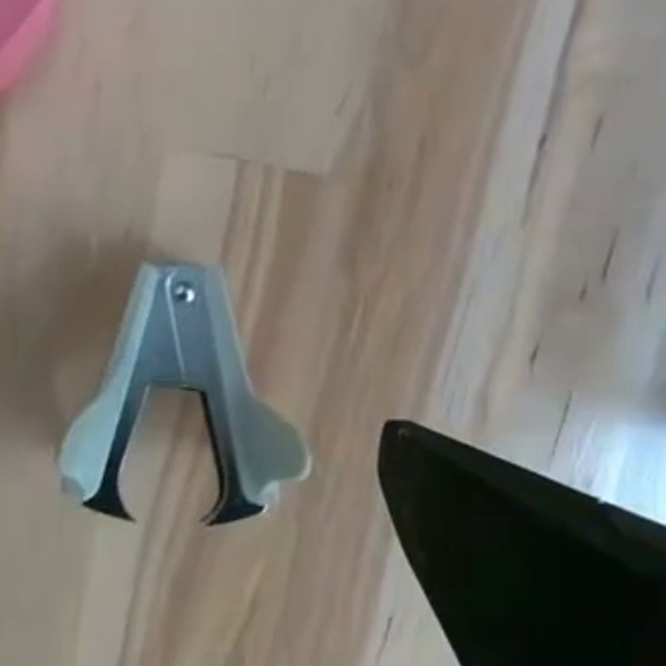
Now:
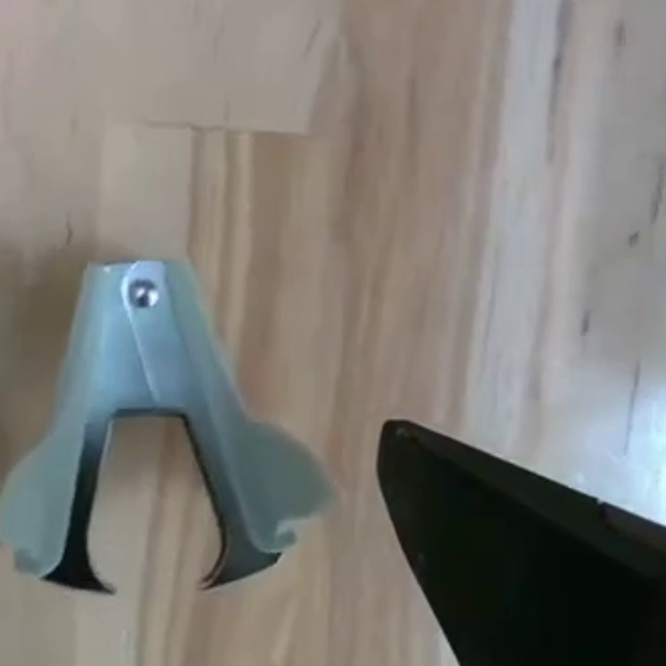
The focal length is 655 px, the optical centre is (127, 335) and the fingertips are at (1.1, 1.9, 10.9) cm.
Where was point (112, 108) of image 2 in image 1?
[173, 134]
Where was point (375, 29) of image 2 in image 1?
[396, 98]
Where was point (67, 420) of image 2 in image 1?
[116, 384]
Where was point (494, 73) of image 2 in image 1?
[489, 146]
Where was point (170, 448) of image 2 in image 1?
[184, 414]
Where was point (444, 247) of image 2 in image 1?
[428, 282]
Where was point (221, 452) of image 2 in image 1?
[229, 422]
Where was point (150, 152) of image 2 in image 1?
[200, 175]
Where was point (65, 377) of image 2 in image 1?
[118, 351]
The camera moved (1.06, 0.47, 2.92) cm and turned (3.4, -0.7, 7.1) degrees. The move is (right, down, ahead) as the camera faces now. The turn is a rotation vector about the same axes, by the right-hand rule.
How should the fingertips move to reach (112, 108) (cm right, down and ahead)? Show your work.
Same point in image 1: (173, 134)
Lens distortion: small
With the camera's turn undone = (173, 134) rotated by (-3.4, 0.7, -7.1) degrees = (158, 171)
Shift in y = 171 − 108 = 63 px
Pixels from centre = 171 − 335 = -164 px
Depth = (focal length × move down − pixels from centre × move ahead) / shift = (655 × 0.47 − (-164) × 2.92) / 63 = (307.85 − (-478.88)) / 63 = 786.73 / 63 = 12.5 cm
Right of the camera = (x − centre x) × depth / focal length = (112 − 127) × 12.5 / 655 = -0.3 cm
Down from the camera = (y − centre y) × depth / focal length = (108 − 335) × 12.5 / 655 = -4.3 cm
From the fingertips = (right, down, depth) − fingertips = (-0.3, -4.3, 12.5) − (1.1, 1.9, 10.9) = (-1.4, -6.2, 1.6) cm
Between the fingers? no
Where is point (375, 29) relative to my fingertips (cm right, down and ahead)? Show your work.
Same point in image 1: (396, 98)
Lens distortion: small
With the camera's turn undone = (396, 98) rotated by (-3.4, 0.7, -7.1) degrees = (371, 109)
Shift in y = 109 − 29 = 80 px
Pixels from centre = 109 − 335 = -226 px
Depth = (focal length × move down − pixels from centre × move ahead) / shift = (655 × 0.47 − (-226) × 2.92) / 80 = (307.85 − (-659.92)) / 80 = 967.77 / 80 = 12.1 cm
Right of the camera = (x − centre x) × depth / focal length = (375 − 127) × 12.1 / 655 = 4.6 cm
Down from the camera = (y − centre y) × depth / focal length = (29 − 335) × 12.1 / 655 = -5.7 cm
From the fingertips = (right, down, depth) − fingertips = (4.6, -5.7, 12.1) − (1.1, 1.9, 10.9) = (3.5, -7.6, 1.2) cm
Between the fingers? no
